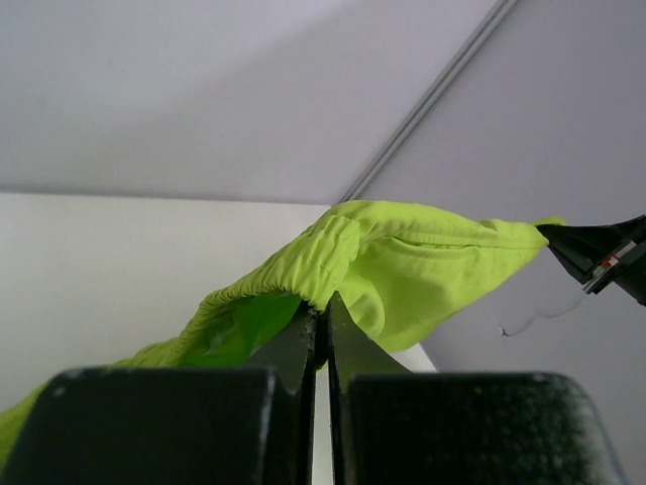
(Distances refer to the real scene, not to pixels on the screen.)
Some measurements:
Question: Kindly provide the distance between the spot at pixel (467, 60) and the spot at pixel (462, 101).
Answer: ~9.0cm

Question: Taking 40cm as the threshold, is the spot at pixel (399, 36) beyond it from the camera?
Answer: yes

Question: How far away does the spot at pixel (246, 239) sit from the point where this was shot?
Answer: ~84.9cm

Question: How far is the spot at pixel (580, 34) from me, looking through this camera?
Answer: ~72.4cm

